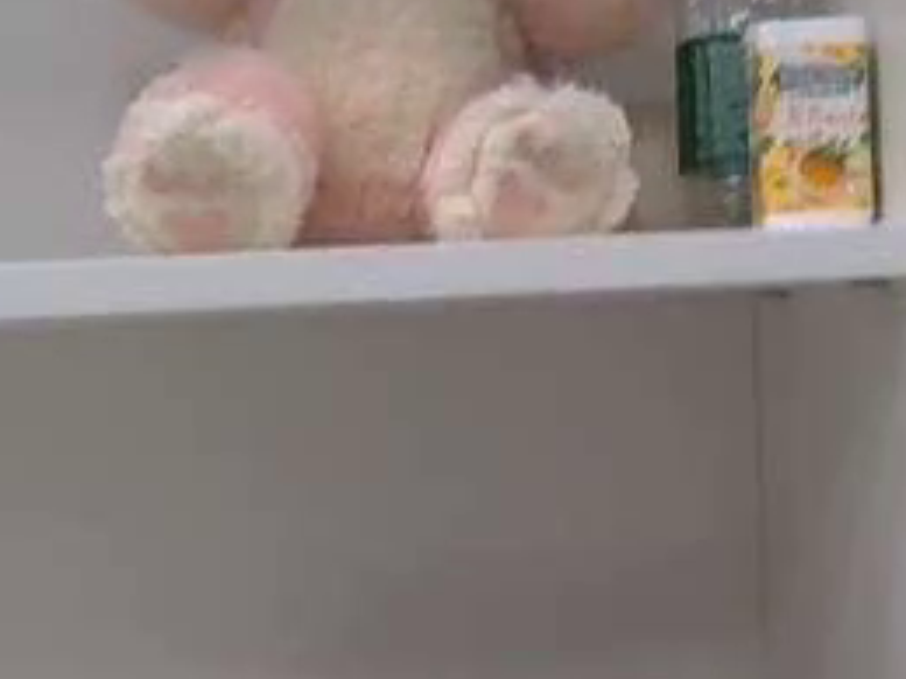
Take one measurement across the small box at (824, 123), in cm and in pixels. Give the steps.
Actual size ≈ 4.5 cm
Edges: (755, 125), (874, 122)
Size in pixels = sqrt((874 - 755)^2 + (125 - 122)^2) = 119 px
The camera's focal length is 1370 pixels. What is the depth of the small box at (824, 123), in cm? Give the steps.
Distance from the camera = focal length * actual size / size in pixels = 1370 * 4.5 / 119 = 51.8 cm
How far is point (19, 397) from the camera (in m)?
0.68
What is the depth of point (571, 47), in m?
0.59
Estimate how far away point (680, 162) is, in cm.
58.9
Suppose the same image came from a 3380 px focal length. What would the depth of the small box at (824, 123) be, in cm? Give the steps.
Distance from the camera = focal length * actual size / size in pixels = 3380 * 4.5 / 119 = 127.8 cm
